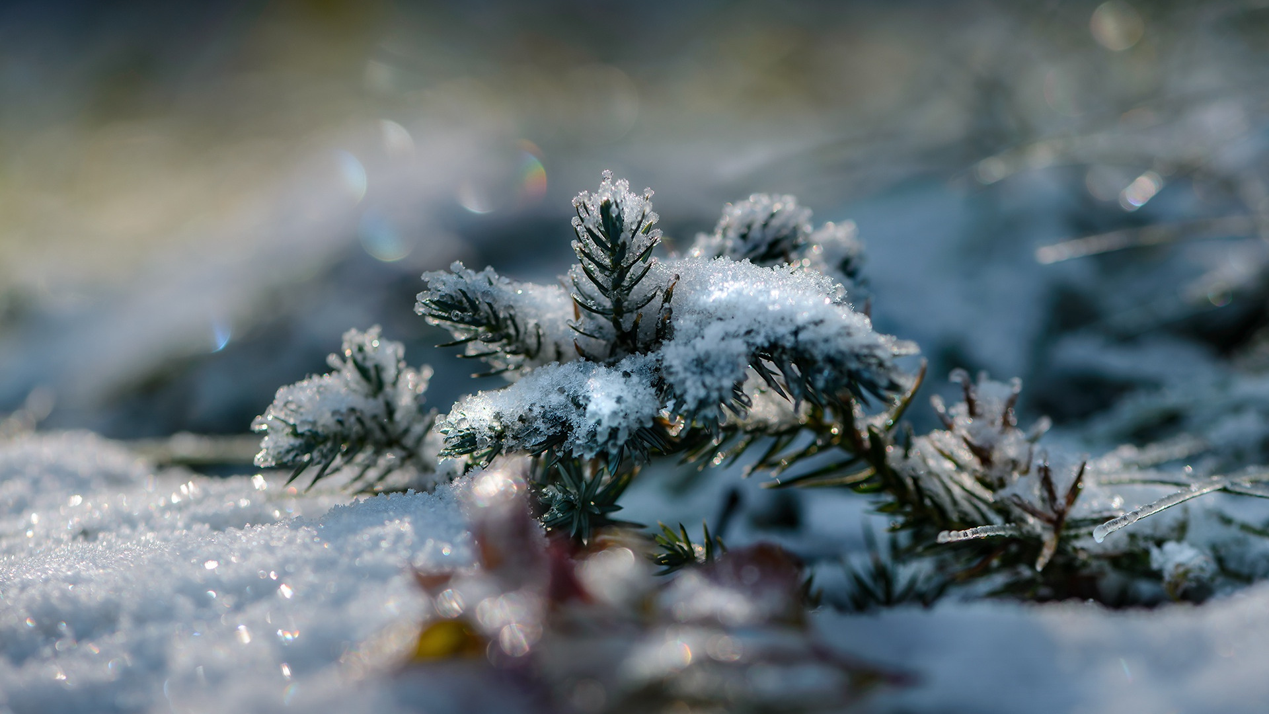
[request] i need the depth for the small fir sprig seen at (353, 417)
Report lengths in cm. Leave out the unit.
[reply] 19.7
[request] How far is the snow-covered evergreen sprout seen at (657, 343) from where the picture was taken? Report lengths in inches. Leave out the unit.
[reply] 7.1
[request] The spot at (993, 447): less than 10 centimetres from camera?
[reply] nope
